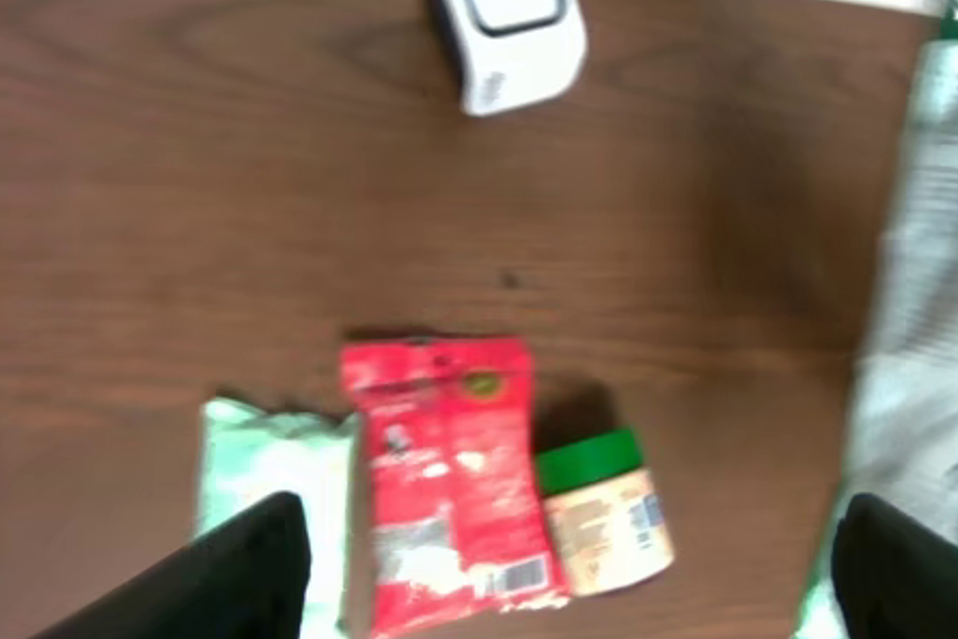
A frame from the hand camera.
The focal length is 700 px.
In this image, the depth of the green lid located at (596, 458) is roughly 15.8 inches.
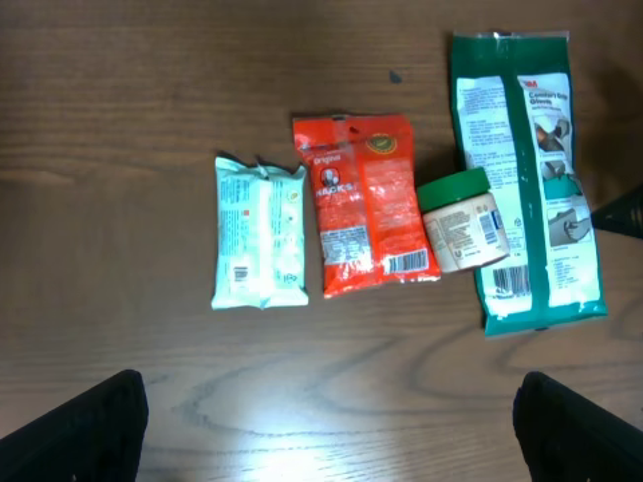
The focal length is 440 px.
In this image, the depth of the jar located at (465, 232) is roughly 14.7 inches.
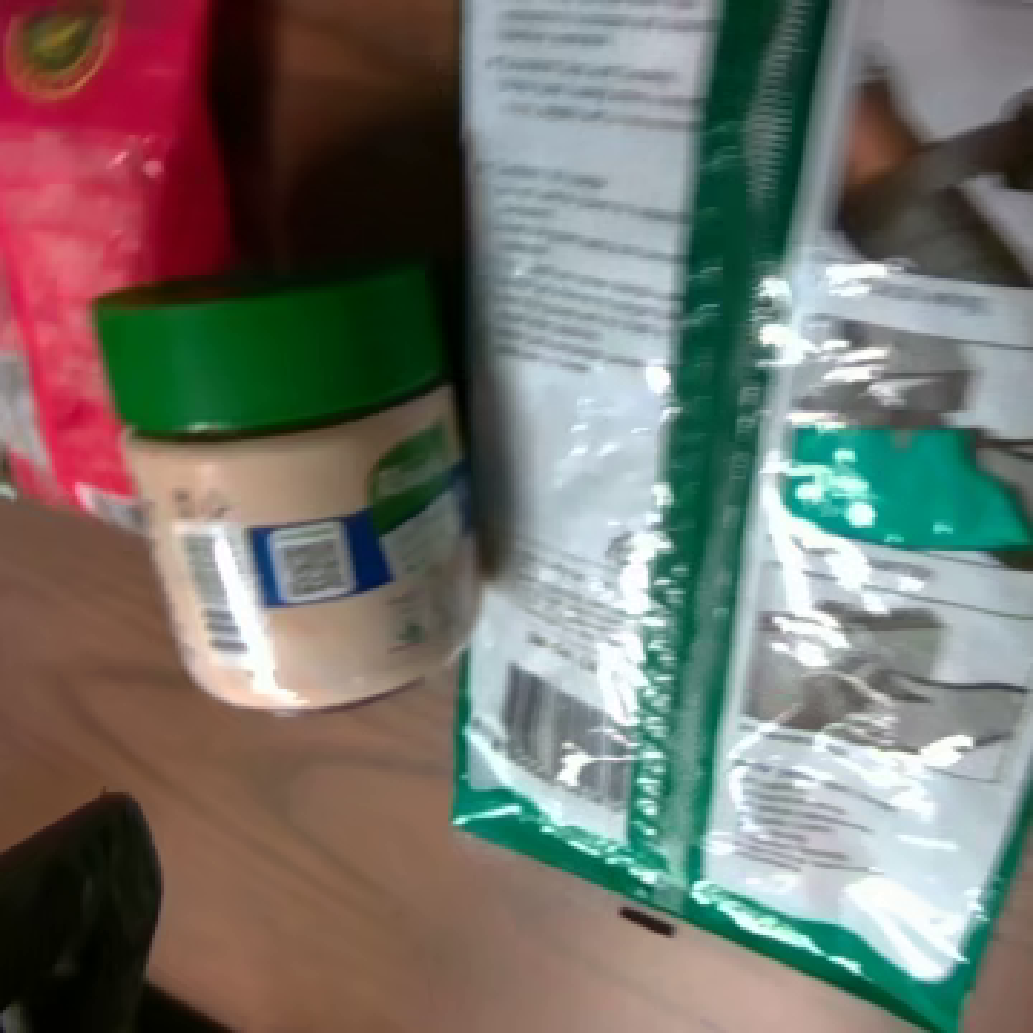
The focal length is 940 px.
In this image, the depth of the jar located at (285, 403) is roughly 6.5 inches.
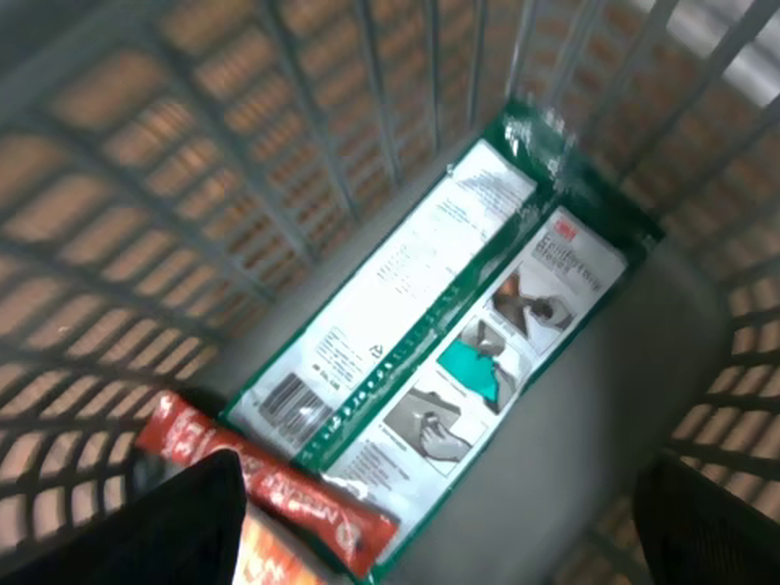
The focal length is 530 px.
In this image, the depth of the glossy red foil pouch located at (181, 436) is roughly 11.9 inches.
